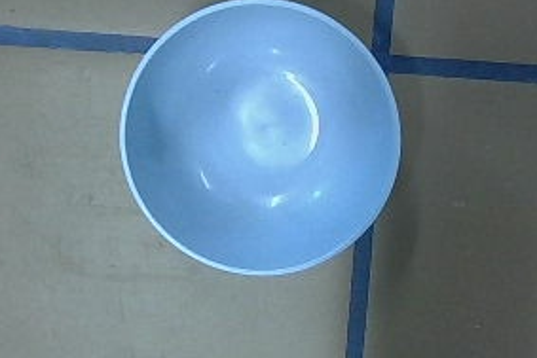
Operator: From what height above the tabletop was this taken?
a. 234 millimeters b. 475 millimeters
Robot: b.
